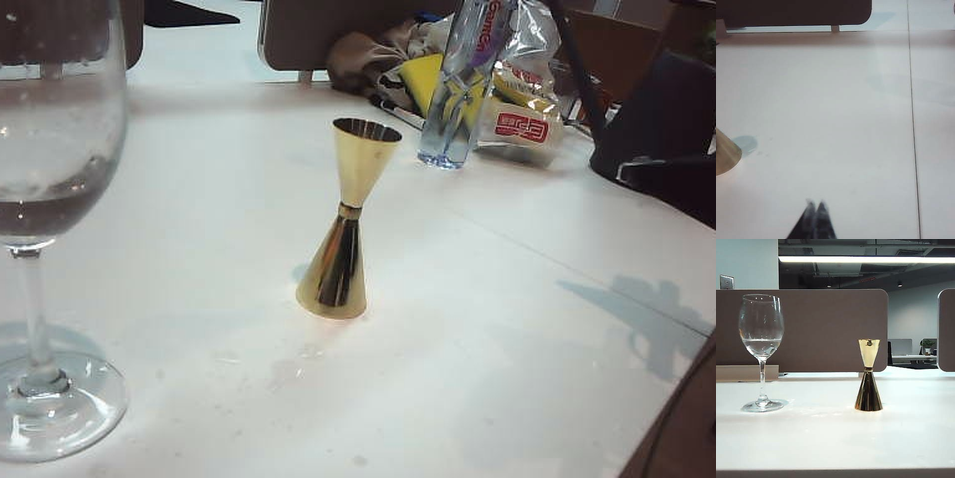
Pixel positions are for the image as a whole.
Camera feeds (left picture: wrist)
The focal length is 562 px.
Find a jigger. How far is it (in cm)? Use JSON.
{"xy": [344, 221], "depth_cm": 37.4}
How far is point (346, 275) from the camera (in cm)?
38.2
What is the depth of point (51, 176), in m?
0.196
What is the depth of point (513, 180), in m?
0.712
